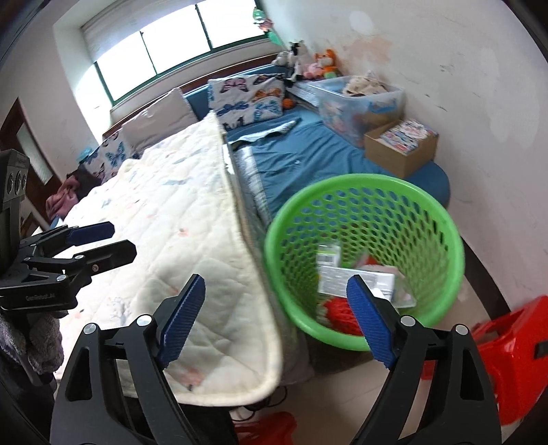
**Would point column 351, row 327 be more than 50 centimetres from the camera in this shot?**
No

